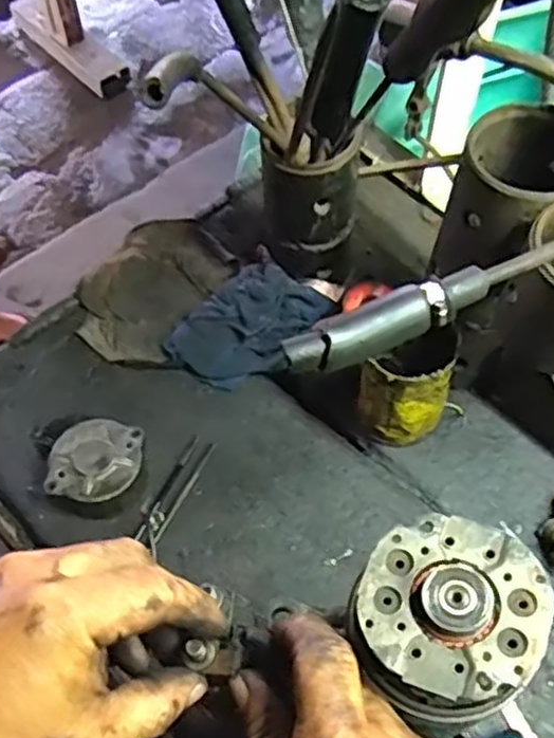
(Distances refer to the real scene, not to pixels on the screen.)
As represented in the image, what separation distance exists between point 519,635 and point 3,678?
0.605 feet

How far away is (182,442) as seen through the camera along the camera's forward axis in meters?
0.657

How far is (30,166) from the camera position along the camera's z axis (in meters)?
2.429

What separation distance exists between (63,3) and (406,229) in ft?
7.172

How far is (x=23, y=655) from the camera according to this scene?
0.226m

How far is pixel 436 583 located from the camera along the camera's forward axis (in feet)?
0.866

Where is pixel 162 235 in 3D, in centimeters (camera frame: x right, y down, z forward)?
(-12.1, -13.1, 77.3)

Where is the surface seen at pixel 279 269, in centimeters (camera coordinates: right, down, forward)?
(0.1, -8.8, 70.4)

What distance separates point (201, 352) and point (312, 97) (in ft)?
0.889

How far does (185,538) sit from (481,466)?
270 mm

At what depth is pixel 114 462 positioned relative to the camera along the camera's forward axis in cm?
60.6

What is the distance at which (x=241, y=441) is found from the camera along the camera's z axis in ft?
2.127

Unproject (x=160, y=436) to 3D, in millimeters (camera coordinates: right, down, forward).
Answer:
(-110, 66, 663)

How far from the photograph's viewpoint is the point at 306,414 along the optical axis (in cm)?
68.4

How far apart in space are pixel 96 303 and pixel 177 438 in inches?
6.66

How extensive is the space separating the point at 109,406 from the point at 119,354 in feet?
0.178

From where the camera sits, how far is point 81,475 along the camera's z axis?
60.2 centimetres

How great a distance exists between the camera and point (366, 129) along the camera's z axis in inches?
32.91
